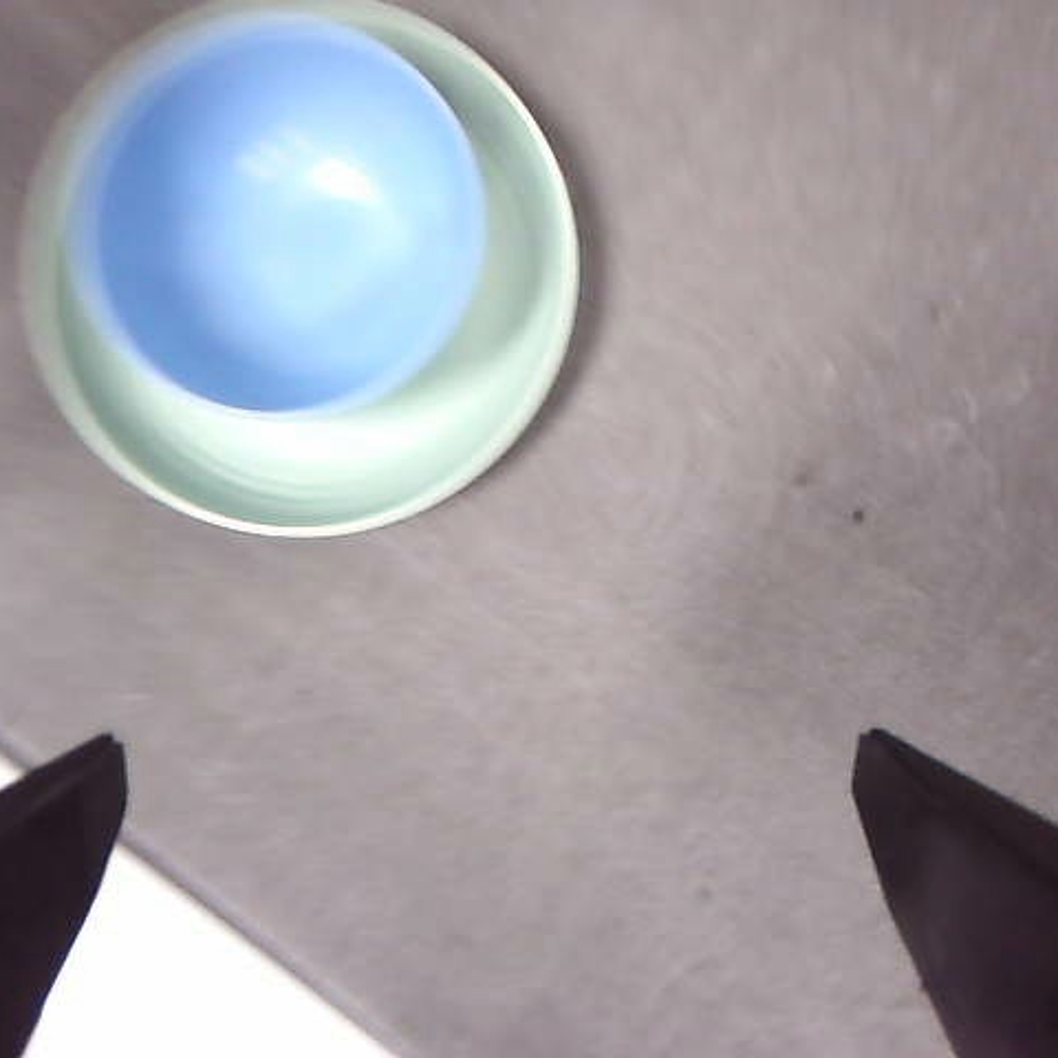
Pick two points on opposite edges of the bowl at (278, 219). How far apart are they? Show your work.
Real size ~ 13.9 cm
Edges: (82, 171), (481, 255)
Size in pixels = sqrt((481 - 82)**2 + (255 - 171)**2) = 408 px
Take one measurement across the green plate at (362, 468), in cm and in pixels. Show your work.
Real size ~ 22.2 cm
Edges: (23, 267), (576, 267)
Size in pixels = 576 - 23 = 553 px
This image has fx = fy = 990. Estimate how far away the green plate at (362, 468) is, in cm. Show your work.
Distance = focal length * real size / size in pixels = 990 * 22.2 / 553 = 39.7 cm
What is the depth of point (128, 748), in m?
0.38
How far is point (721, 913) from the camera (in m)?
0.36
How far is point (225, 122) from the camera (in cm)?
36.3
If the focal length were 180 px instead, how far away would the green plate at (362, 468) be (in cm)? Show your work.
Distance = focal length * real size / size in pixels = 180 * 22.2 / 553 = 7.2 cm
